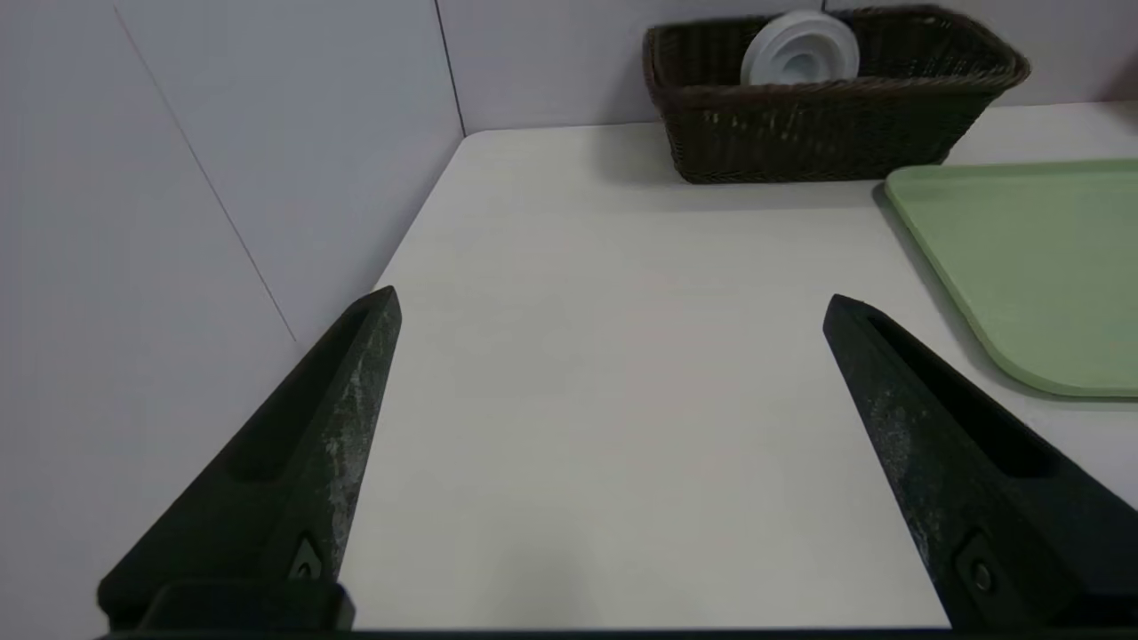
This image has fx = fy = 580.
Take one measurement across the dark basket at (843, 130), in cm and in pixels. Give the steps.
Physical size: about 26.8 cm
Edge pixels: (658, 109), (1019, 82)
Size in pixels = sqrt((1019 - 658)^2 + (109 - 82)^2) = 362 px
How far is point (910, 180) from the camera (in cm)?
50.3
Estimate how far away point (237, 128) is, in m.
0.332
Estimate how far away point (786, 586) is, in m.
0.256
